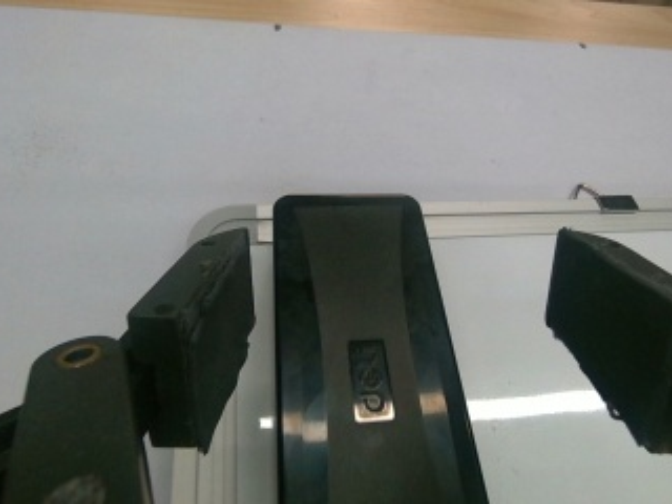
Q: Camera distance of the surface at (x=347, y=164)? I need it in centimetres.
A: 21.4
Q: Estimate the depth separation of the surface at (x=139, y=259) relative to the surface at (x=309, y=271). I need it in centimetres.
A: 4.1
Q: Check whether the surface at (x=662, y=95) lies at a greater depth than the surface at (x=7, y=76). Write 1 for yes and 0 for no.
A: 1
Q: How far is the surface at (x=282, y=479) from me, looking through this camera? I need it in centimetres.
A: 10.5
